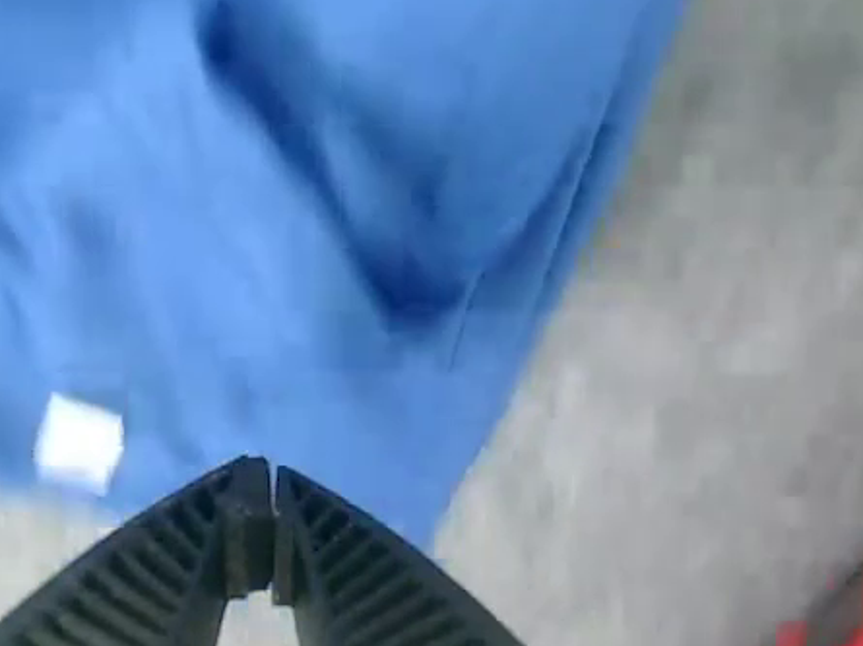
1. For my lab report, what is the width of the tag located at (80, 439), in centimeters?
I'd estimate 1.7 centimeters.
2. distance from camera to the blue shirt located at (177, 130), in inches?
The blue shirt located at (177, 130) sits about 6.2 inches away.
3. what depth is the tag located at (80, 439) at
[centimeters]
About 17.9 centimeters.
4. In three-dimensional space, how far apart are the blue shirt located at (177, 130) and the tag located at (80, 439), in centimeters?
About 6.6 centimeters.
